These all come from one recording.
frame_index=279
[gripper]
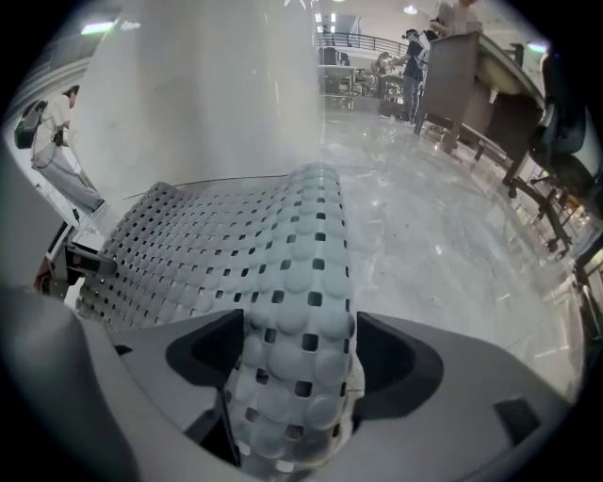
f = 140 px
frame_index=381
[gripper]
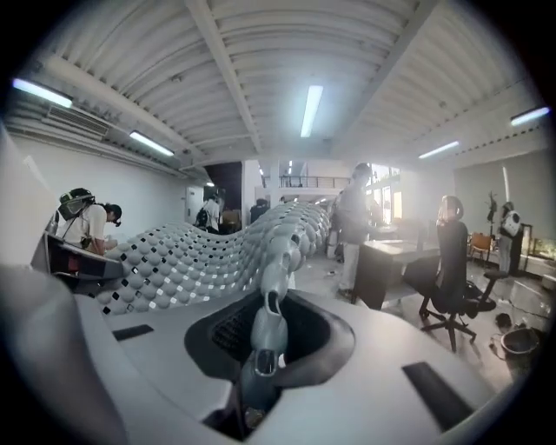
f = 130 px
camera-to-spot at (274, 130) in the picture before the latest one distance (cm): 22.8
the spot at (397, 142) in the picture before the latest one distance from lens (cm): 49.4
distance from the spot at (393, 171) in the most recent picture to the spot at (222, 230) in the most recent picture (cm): 719.5
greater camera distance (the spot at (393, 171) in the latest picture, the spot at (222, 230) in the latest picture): spot at (393, 171) in the latest picture
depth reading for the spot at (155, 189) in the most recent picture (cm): 305.1
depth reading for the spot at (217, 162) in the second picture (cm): 340.5
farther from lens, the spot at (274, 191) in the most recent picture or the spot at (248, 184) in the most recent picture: spot at (248, 184) in the most recent picture
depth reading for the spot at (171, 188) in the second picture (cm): 368.3
